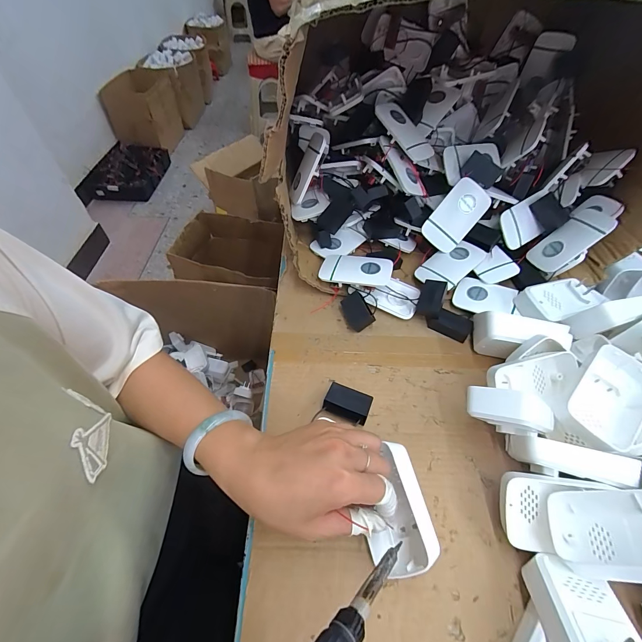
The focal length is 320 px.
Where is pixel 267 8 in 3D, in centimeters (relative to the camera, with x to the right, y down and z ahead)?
(-30.8, -180.6, 186.7)

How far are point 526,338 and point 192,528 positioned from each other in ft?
1.591

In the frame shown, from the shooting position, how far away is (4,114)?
1.403 meters

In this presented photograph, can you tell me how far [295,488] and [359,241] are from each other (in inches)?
14.33

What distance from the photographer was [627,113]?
0.515 meters

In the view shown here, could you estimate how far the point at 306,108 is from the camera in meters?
0.522

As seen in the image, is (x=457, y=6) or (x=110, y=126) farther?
(x=110, y=126)

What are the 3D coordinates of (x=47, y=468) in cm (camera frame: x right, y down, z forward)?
(-16.0, 8.7, 18.9)

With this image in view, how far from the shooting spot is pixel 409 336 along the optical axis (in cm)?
42.8

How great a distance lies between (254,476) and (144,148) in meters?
2.413

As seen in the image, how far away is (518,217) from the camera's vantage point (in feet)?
1.576

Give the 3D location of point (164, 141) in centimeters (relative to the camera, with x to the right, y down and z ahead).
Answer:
(-99.0, -113.3, 204.4)

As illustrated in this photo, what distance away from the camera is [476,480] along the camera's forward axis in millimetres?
319

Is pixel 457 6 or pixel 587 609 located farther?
pixel 457 6

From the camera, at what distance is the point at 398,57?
1.695ft

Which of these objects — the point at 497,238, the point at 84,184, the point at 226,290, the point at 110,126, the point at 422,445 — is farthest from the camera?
the point at 110,126

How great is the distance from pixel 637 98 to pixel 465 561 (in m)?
0.711

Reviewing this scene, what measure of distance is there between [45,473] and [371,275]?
0.362 metres

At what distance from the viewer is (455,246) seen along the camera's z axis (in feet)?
1.542

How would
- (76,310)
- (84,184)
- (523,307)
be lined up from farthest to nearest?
(84,184) → (523,307) → (76,310)

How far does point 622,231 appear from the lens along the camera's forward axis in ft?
1.466

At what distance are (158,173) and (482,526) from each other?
2.361 meters

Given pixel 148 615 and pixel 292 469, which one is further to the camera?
pixel 148 615
